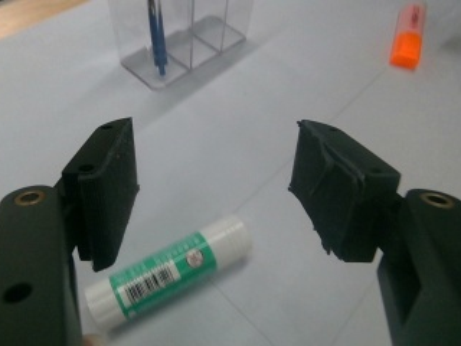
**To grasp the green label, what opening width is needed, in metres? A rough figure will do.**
0.02

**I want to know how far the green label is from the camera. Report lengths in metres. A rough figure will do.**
0.17

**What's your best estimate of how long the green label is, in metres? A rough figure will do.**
0.06

